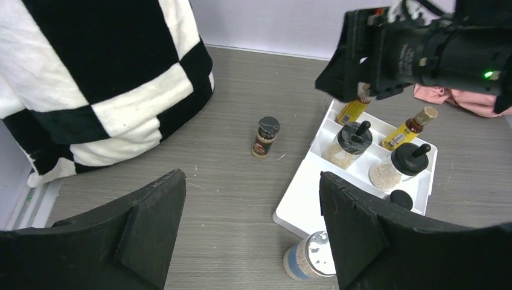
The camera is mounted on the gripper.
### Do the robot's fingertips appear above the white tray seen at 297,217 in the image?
Yes.

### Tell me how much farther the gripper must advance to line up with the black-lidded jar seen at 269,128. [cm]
25.5 cm.

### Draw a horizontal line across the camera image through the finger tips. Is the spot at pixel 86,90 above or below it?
Above.

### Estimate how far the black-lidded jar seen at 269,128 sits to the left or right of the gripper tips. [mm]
Right: 28 mm.

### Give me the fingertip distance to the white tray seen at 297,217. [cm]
39.6 cm.

